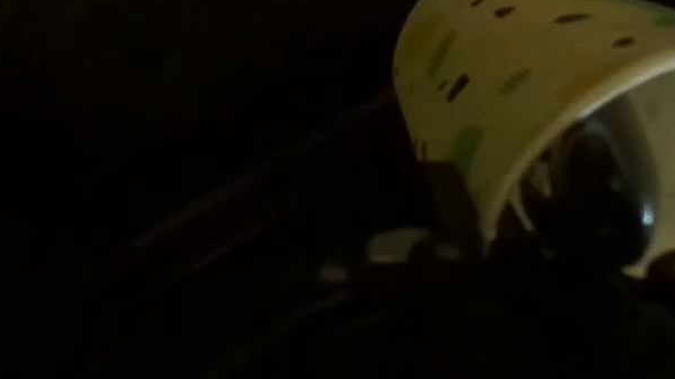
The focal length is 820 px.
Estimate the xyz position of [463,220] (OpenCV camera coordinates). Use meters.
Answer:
(0.022, 0.005, 0.145)

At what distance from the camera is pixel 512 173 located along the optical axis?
0.15 m

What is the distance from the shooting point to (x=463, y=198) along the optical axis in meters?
0.15

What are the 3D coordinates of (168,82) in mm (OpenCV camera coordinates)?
(-100, -64, 480)

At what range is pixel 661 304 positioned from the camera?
117 mm

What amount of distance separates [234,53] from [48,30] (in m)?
0.11

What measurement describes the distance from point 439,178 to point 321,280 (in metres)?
0.05

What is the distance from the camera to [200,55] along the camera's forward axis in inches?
18.71

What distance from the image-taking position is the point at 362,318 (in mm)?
123

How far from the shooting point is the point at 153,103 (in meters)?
0.48

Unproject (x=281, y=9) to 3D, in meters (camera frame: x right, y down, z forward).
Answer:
(-0.033, -0.105, 0.469)

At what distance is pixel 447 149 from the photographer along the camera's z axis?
0.18 meters

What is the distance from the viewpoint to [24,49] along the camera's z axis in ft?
1.52

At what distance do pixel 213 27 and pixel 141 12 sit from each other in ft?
0.14

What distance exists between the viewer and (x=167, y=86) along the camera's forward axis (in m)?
0.48
